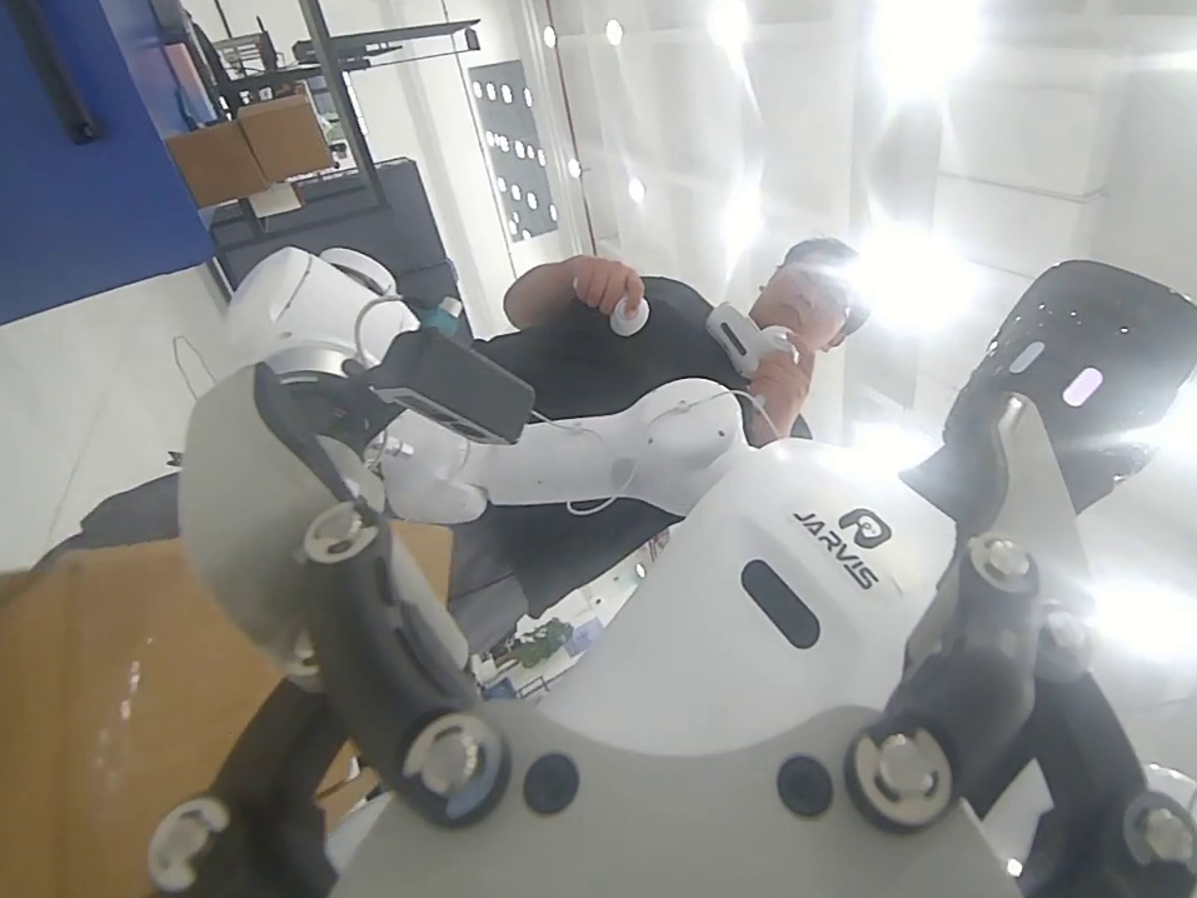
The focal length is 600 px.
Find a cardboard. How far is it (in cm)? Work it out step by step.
Pixel: (283, 130)
Edges: (270, 100), (297, 173)
Size in the image = √((297 − 270)² + (173 − 100)²) = 78 px
True size ≈ 8.7 cm
Distance from the camera = focal length × true size / size in the image = 600 × 8.7 / 78 = 66.9 cm
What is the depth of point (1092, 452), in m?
0.477
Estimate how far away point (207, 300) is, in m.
3.767
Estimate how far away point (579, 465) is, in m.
0.630
